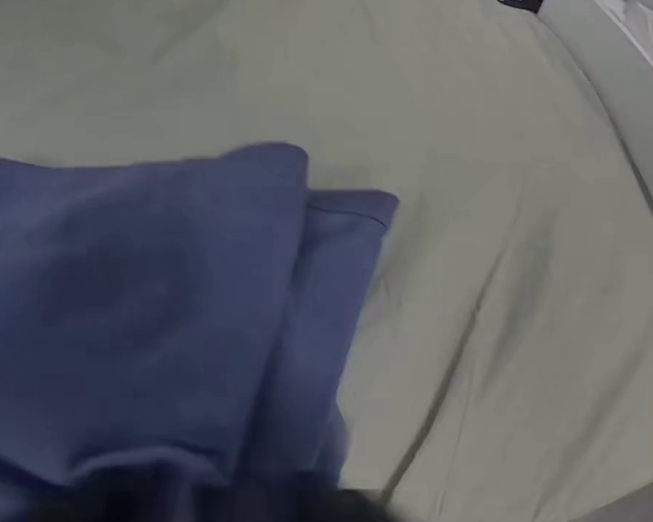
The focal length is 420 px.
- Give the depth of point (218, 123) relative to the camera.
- 7.9 inches
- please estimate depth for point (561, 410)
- 6.5 inches
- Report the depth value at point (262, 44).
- 9.4 inches
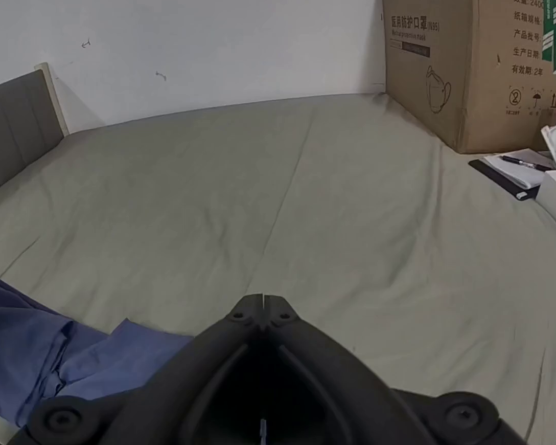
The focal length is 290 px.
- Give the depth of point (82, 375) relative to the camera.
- 9.9 inches
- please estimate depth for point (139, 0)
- 32.3 inches
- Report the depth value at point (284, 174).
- 22.8 inches
